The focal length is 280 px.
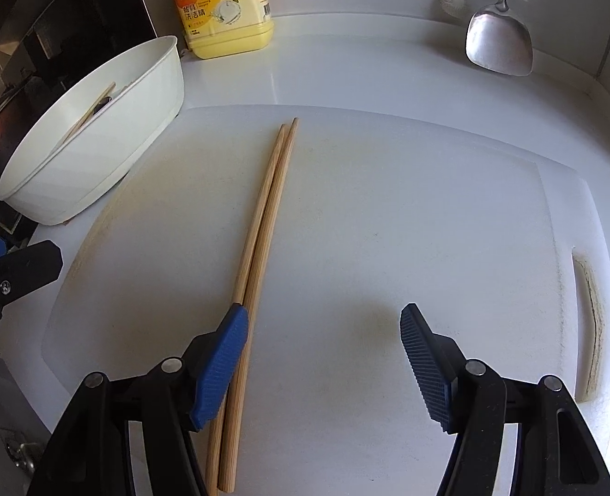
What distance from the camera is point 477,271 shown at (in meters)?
0.126

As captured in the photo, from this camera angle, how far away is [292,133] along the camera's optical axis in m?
0.195

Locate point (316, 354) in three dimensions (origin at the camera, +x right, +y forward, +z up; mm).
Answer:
(5, 119, -47)

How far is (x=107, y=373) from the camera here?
12.6 centimetres

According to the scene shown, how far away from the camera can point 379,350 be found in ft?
0.381

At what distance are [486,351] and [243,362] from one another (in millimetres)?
113

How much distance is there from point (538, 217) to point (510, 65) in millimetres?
247

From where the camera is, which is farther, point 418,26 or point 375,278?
point 418,26

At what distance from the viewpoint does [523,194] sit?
146 mm

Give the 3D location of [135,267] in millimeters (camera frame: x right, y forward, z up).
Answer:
(-109, 159, -13)

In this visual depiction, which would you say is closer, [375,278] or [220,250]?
[375,278]

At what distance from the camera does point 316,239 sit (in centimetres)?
14.9

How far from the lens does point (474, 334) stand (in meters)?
0.112

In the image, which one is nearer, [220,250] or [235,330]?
[235,330]

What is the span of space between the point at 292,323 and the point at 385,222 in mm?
72

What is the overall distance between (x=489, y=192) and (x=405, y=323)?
0.111 m

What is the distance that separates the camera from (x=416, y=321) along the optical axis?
0.311 ft
